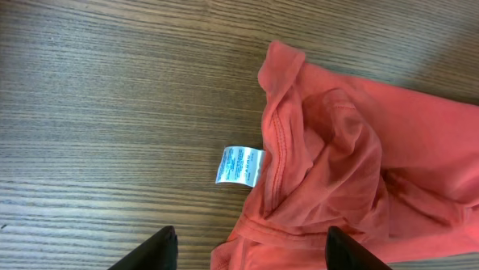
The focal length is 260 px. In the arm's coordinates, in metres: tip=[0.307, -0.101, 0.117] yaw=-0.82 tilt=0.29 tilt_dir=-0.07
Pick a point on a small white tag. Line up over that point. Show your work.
Small white tag: pixel (243, 158)
Going straight down, the gripper lands at: (219, 147)
Offset right in the picture ≈ 0.019 m
Offset up in the picture ≈ -0.009 m
Picture right, in the arm's axes = (cos(yaw), sin(yaw)) = (cos(-0.82), sin(-0.82)) = (0.682, -0.731)
Picture up, in the arm's axes = (-sin(yaw), cos(yaw)) = (0.731, 0.682)
Move = offset right × picture right + offset up × picture up = 0.019 × (0.682, -0.731) + (-0.009) × (0.731, 0.682) = (0.006, -0.020) m
New position = tip + move = (0.307, -0.101) + (0.006, -0.020) = (0.313, -0.121) m
Length of the move = √(0.006² + (-0.020)²) = 0.021 m
Lined up to begin with (within 0.02 m)? 0.021 ≥ 0.02, so no
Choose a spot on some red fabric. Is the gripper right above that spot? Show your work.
Red fabric: pixel (386, 166)
Going straight down, the gripper lands at: (219, 147)
Offset right in the picture ≈ 0.153 m
Offset up in the picture ≈ -0.022 m
Picture right, in the arm's axes = (cos(yaw), sin(yaw)) = (cos(-0.82), sin(-0.82)) = (0.682, -0.731)
Picture up, in the arm's axes = (-sin(yaw), cos(yaw)) = (0.731, 0.682)
Move = offset right × picture right + offset up × picture up = 0.153 × (0.682, -0.731) + (-0.022) × (0.731, 0.682) = (0.088, -0.127) m
New position = tip + move = (0.307, -0.101) + (0.088, -0.127) = (0.395, -0.228) m
Length of the move = √(0.088² + (-0.127)²) = 0.155 m
Lined up (within 0.02 m)? 0.155 ≥ 0.02, so no
